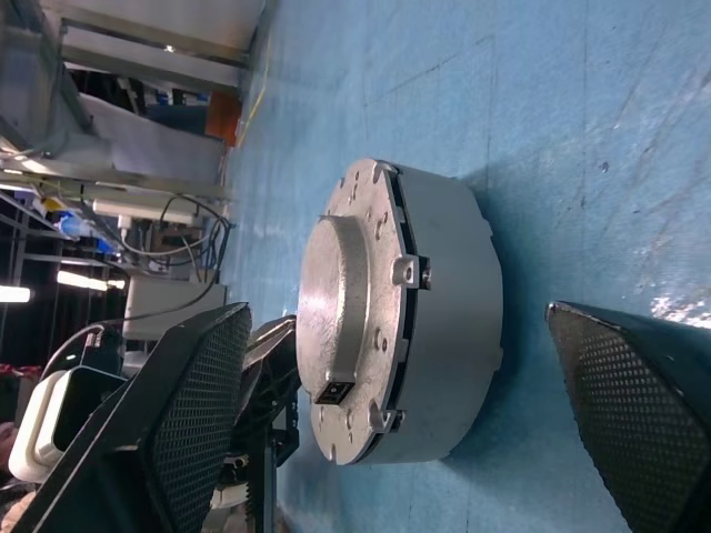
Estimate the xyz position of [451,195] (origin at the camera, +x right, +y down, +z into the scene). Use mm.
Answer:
(29, -20, 125)

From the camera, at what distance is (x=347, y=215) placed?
13.1 cm

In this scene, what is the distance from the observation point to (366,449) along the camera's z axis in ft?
0.379

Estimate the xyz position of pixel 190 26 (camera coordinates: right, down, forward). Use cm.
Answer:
(-28.9, -43.9, 78.8)

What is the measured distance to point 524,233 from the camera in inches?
5.03

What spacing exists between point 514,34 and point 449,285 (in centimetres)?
9.4

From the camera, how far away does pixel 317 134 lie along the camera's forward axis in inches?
13.80

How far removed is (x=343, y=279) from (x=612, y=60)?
87mm

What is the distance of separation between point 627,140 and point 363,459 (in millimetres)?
104

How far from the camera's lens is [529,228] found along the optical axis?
4.98 inches

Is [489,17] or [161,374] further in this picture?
[489,17]

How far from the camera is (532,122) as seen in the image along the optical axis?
13.1 centimetres

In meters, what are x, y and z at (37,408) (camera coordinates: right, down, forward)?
(-0.145, 0.065, 0.201)

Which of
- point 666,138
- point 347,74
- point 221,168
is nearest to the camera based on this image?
point 666,138

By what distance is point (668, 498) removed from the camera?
6.3 cm

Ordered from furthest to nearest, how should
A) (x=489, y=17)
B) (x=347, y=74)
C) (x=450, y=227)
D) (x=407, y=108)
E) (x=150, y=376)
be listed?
(x=347, y=74), (x=407, y=108), (x=489, y=17), (x=450, y=227), (x=150, y=376)

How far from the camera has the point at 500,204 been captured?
0.140 meters

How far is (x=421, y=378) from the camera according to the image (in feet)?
0.356

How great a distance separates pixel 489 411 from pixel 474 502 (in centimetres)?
2.9

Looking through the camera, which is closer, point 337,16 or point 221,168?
point 337,16

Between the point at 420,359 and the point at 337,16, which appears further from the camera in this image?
the point at 337,16

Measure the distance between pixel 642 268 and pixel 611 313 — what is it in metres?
0.021

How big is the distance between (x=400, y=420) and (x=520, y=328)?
0.043 meters
